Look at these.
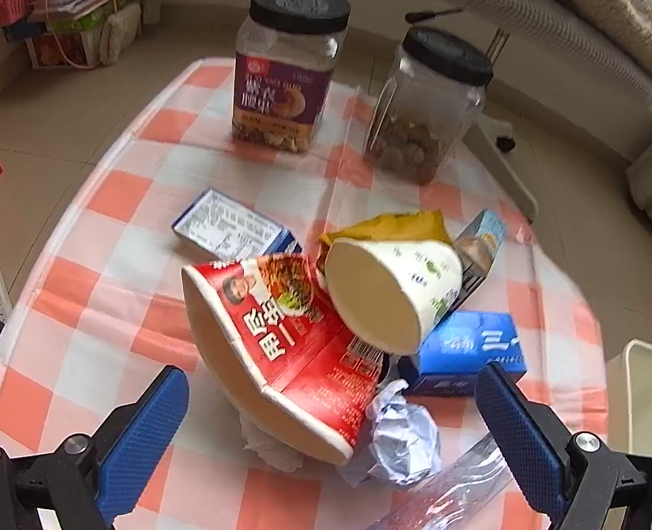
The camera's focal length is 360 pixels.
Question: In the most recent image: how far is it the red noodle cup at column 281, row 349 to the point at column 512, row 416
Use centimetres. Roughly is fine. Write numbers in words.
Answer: sixteen centimetres

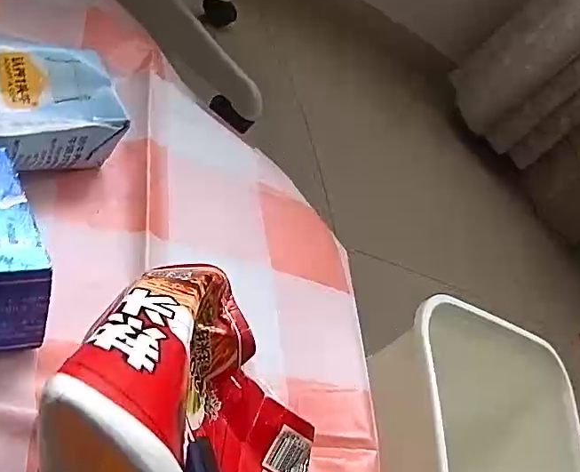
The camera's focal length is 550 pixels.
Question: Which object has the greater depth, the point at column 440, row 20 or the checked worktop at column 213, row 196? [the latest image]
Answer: the point at column 440, row 20

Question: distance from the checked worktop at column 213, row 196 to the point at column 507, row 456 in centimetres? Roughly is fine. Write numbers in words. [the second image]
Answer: thirty-seven centimetres

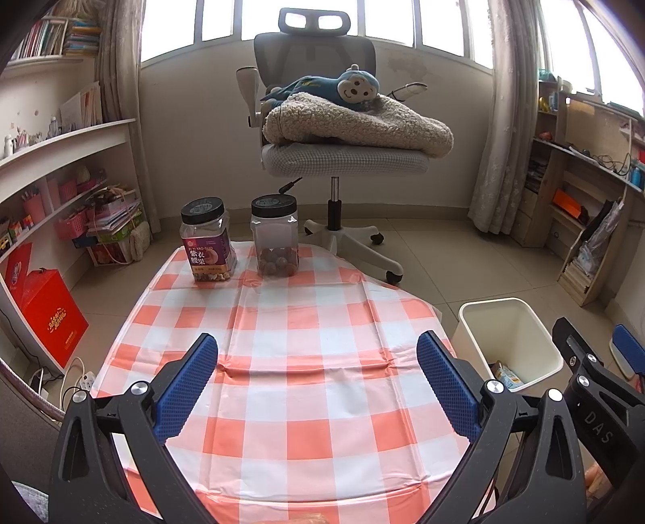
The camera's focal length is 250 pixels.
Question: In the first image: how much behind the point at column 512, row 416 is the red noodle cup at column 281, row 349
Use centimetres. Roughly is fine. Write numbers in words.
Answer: fourteen centimetres

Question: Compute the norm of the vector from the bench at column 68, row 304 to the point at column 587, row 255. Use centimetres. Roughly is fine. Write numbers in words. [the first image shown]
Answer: one hundred ten centimetres

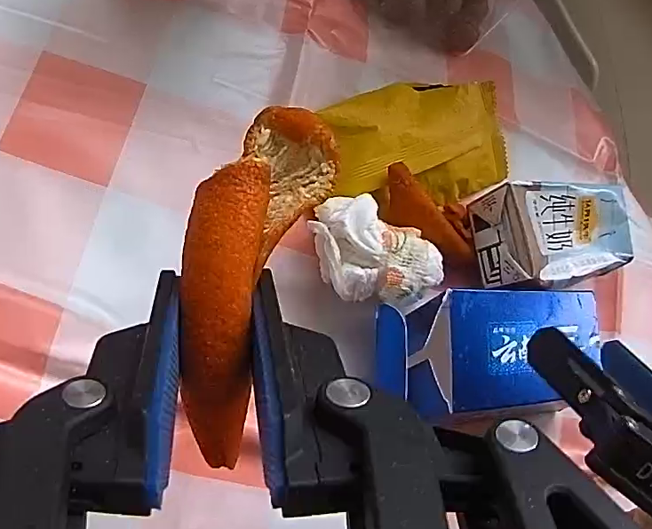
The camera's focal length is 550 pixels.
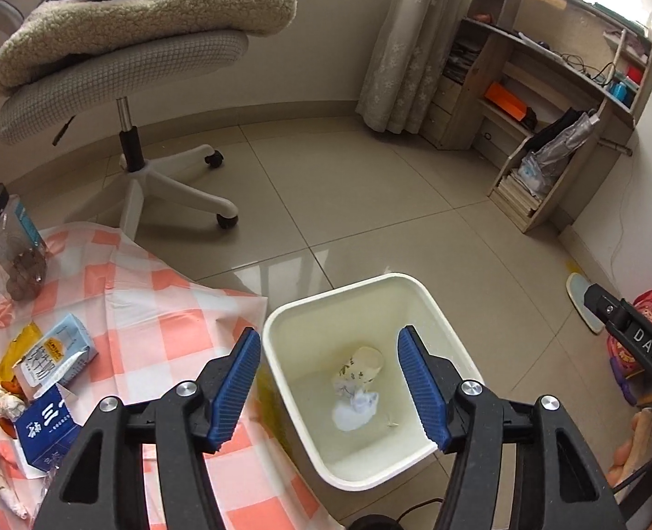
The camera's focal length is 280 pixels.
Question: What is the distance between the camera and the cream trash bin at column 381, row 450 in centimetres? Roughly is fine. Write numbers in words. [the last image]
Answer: forty-four centimetres

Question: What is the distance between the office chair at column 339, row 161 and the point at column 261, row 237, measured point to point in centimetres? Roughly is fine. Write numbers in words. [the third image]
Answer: twenty-five centimetres

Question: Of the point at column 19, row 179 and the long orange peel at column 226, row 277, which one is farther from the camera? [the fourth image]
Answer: the point at column 19, row 179

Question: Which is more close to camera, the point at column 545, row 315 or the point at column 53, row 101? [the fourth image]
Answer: the point at column 53, row 101

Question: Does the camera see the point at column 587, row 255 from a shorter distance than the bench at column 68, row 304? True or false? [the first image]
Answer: false

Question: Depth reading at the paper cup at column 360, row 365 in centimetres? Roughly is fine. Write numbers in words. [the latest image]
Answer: forty-eight centimetres

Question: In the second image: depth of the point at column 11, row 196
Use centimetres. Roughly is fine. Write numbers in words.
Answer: sixteen centimetres

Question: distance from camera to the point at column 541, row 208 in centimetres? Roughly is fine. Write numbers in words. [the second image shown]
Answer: one hundred forty-nine centimetres

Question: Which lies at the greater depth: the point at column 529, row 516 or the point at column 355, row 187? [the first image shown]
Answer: the point at column 355, row 187

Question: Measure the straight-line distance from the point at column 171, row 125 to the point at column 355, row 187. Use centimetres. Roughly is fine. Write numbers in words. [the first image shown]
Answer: twenty-four centimetres

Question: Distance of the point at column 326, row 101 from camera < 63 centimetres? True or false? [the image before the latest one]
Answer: true

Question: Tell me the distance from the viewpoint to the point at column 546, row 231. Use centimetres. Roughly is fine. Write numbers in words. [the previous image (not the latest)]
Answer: twenty-seven centimetres

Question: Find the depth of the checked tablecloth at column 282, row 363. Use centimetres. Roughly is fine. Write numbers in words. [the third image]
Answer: thirty-six centimetres

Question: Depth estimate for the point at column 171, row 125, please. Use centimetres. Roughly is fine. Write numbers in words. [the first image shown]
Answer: thirty-nine centimetres

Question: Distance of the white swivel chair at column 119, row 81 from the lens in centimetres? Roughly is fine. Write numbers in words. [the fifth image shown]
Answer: twenty-five centimetres

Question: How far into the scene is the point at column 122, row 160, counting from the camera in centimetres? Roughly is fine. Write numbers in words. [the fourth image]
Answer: twenty-three centimetres

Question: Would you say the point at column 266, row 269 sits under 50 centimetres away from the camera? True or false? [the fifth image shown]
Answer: false

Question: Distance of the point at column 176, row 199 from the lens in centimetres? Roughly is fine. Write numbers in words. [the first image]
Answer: thirty-three centimetres

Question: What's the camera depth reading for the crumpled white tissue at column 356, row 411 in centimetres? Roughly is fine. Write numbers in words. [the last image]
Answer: forty-eight centimetres

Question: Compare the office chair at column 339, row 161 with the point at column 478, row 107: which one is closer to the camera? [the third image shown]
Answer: the office chair at column 339, row 161

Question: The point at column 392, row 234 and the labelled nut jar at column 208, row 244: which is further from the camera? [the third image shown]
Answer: the point at column 392, row 234

